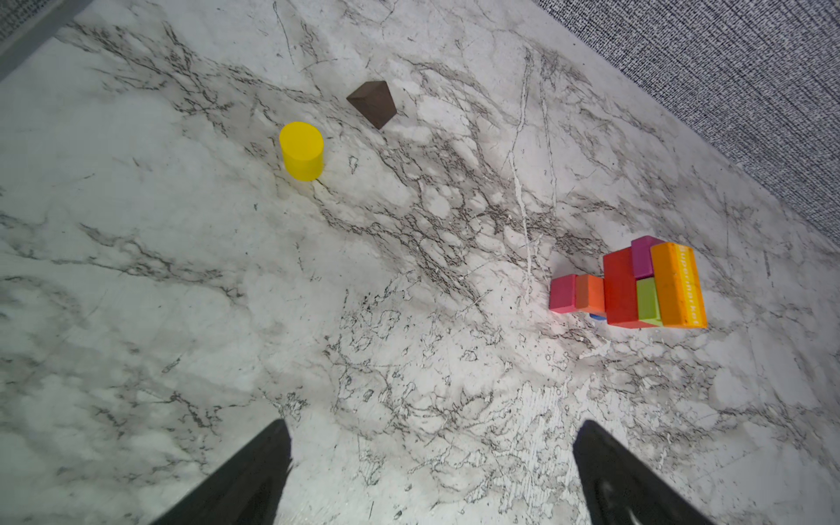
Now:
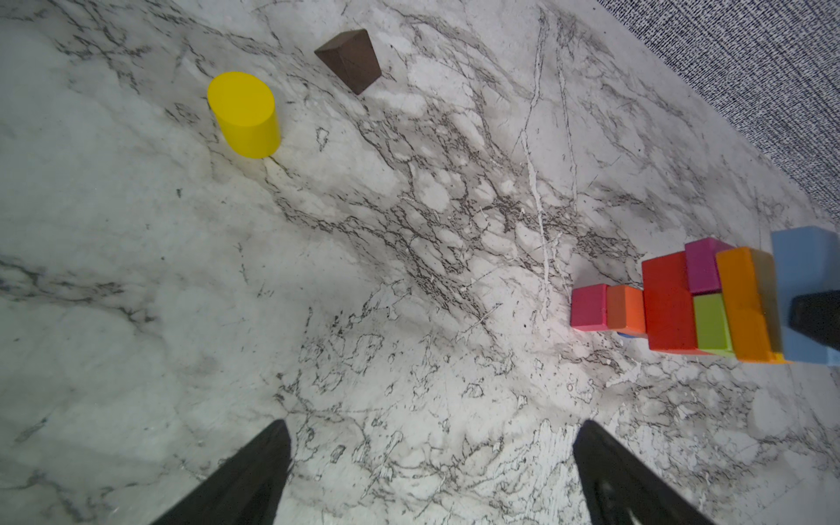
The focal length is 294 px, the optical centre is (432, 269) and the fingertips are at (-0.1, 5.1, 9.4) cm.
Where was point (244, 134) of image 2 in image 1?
[302, 165]
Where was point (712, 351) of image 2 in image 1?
[647, 321]
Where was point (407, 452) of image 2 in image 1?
[418, 398]
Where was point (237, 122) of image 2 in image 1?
[298, 157]
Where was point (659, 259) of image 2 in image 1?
[614, 253]
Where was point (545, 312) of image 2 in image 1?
[528, 297]
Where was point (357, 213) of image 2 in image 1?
[379, 220]
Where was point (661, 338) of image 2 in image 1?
[615, 315]
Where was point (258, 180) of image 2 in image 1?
[308, 196]
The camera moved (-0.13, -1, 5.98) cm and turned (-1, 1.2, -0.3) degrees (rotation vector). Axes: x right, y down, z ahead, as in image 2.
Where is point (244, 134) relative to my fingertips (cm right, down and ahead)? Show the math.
In image 1: (302, 165)
Lens distortion: small
Corrected for the turn = (302, 165) rotated by (1, -1.2, 0.3) degrees = (294, 157)
Parallax in x = 294 - 244 = 50 px
Pixels from centre = 294 - 432 = -138 px
Depth = (focal length · move right - pixels from centre · move ahead) / parallax = (294 · (-0.13) - (-138) · 5.98) / 50 = (-38.22 - (-825.24)) / 50 = 787.02 / 50 = 15.7 cm
Right of the camera ≈ -10.1 cm
Down from the camera ≈ -6.8 cm
From the fingertips = (right, down, depth) - fingertips = (-10.1, -6.8, 15.7) - (-0.1, 5.1, 9.4) = (-10.0, -11.9, 6.3) cm
Would closing now pinch that exact spot? no
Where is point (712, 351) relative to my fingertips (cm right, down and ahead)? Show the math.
In image 1: (647, 321)
Lens distortion: small
Corrected for the turn = (647, 321) rotated by (1, -1.2, 0.3) degrees = (637, 316)
Parallax in x = 637 - 712 = -75 px
Pixels from centre = 637 - 432 = 205 px
Depth = (focal length · move right - pixels from centre · move ahead) / parallax = (294 · (-0.13) - 205 · 5.98) / (-75) = (-38.22 - 1225.9) / (-75) = -1264.12 / (-75) = 16.9 cm
Right of the camera ≈ 16.1 cm
Down from the camera ≈ 4.4 cm
From the fingertips = (right, down, depth) - fingertips = (16.1, 4.4, 16.9) - (-0.1, 5.1, 9.4) = (16.2, -0.7, 7.5) cm
Would closing now pinch that exact spot? no
